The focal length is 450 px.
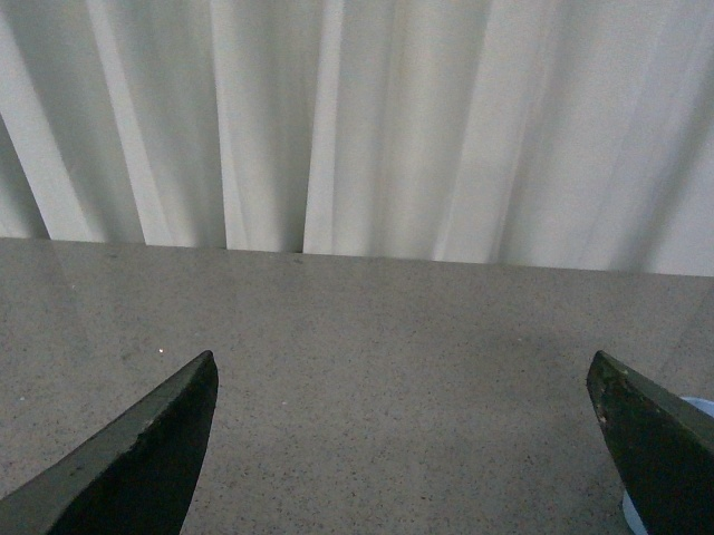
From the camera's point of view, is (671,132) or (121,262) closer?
(671,132)

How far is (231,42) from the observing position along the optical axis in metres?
0.526

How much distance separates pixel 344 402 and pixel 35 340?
0.368 metres

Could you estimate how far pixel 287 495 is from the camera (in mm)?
352

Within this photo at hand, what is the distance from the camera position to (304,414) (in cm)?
42.5

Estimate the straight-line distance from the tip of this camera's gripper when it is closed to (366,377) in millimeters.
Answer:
376

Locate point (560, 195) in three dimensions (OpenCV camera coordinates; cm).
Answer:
(28.1, -10.8, 60.9)

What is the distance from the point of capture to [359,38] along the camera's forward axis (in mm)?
529

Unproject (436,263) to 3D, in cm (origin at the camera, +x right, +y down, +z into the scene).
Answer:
(12.2, -1.6, 67.9)

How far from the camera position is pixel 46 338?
0.512m

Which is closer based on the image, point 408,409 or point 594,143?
point 408,409

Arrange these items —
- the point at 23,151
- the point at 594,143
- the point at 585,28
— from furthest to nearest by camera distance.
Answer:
1. the point at 23,151
2. the point at 594,143
3. the point at 585,28

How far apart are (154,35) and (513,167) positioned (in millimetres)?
492

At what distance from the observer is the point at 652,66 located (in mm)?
512

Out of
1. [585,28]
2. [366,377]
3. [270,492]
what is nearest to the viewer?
[270,492]

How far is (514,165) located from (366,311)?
0.283 meters

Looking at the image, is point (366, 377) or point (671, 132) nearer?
point (366, 377)

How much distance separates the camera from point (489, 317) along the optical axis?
564 millimetres

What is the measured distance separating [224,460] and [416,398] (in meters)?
0.188

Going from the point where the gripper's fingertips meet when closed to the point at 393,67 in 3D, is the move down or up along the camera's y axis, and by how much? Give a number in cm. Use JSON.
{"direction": "up", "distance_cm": 28.3}

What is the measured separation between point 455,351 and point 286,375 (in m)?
0.191

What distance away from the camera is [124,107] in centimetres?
57.1

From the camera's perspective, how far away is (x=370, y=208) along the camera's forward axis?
65.4cm

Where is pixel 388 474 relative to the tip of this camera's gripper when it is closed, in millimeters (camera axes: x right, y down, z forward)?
(18, 146, 269)

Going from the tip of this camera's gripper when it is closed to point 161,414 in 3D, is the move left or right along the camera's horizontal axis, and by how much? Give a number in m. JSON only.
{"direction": "left", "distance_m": 0.043}

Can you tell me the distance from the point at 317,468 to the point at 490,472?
0.146 metres

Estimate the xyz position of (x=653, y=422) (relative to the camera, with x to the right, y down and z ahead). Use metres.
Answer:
(0.054, 0.027, 0.080)
